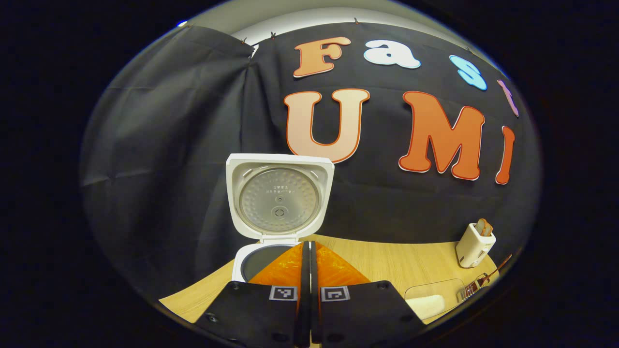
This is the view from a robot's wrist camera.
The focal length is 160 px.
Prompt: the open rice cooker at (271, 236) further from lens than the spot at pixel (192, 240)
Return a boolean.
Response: False

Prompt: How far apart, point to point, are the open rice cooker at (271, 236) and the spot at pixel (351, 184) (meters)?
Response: I get 0.332 m.

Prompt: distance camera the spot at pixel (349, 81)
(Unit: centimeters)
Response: Its depth is about 45.6 cm.

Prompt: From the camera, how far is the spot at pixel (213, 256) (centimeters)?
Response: Its depth is about 57.0 cm.

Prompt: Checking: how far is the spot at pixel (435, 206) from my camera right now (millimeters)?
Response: 421 mm from the camera.

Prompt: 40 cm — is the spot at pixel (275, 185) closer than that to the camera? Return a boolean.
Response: True

